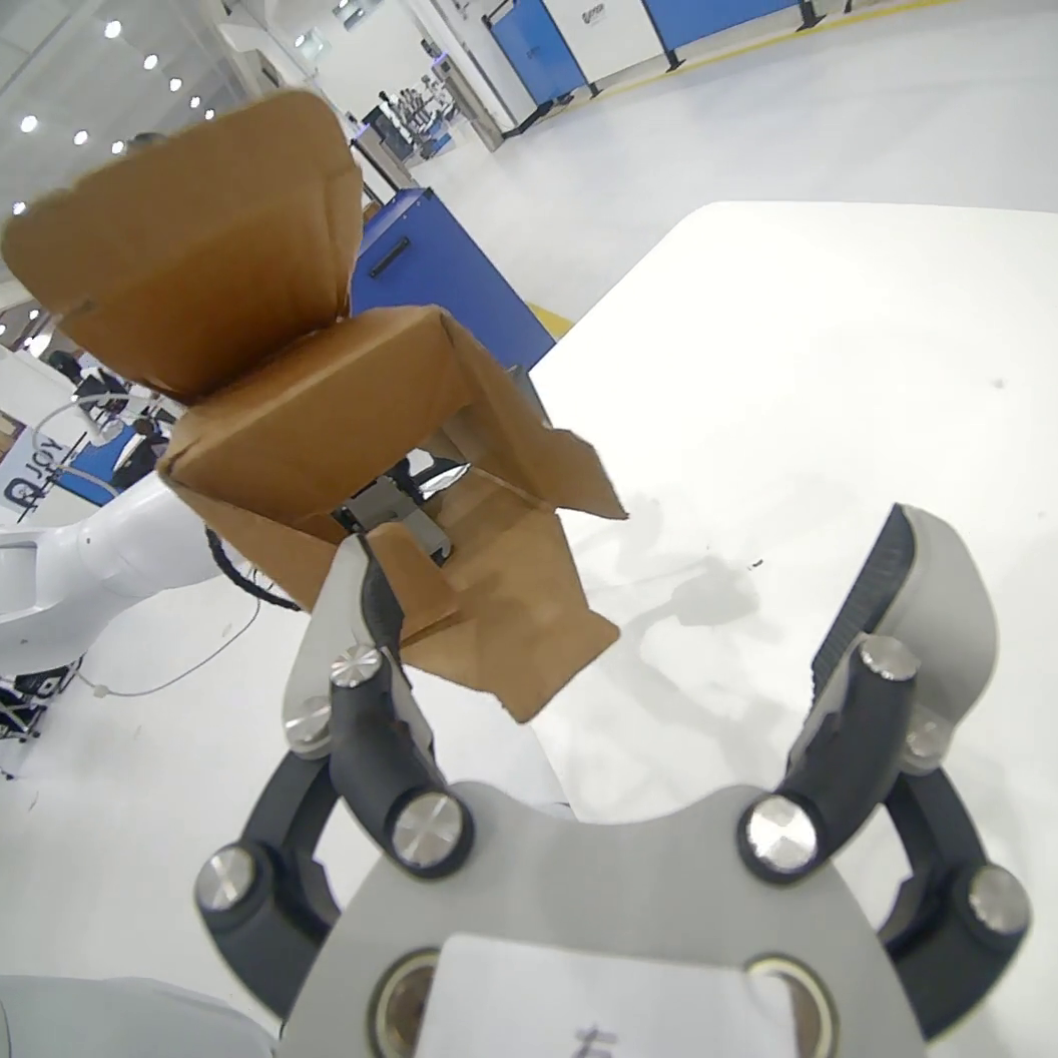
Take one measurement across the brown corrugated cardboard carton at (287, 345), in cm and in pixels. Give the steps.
Physical size ~ 16.2 cm
Endpoints: (139, 154), (556, 692)
Size in the image = sqrt((556 - 139)**2 + (692 - 154)**2) = 681 px
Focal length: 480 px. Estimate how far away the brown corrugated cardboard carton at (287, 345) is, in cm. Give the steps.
Depth = focal length * physical size / size in the image = 480 * 16.2 / 681 = 11.4 cm
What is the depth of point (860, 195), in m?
1.689
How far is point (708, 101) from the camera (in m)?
3.043
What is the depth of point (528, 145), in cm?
491.5
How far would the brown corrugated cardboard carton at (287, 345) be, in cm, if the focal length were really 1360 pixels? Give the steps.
Depth = focal length * physical size / size in the image = 1360 * 16.2 / 681 = 32.4 cm
